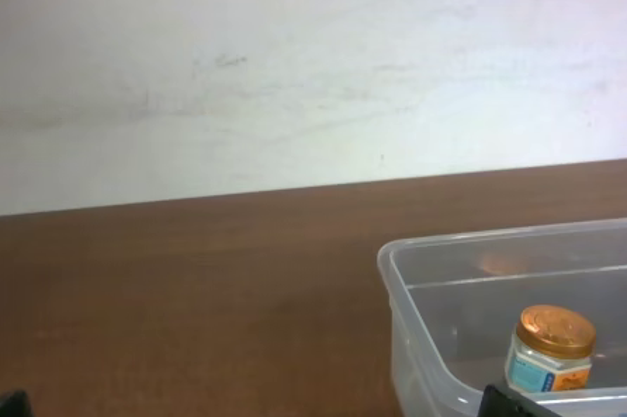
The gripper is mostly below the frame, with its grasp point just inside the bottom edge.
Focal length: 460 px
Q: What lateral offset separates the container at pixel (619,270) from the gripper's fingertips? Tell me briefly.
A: Should be 9.1 in to the right.
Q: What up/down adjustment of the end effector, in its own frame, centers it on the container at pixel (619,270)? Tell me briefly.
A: Shift 2.6 in down.
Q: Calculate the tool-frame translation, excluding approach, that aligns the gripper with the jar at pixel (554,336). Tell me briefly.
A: Move 6.7 in to the right and 3.4 in down.
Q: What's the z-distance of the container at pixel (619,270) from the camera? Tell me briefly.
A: Estimated at 11.4 in.
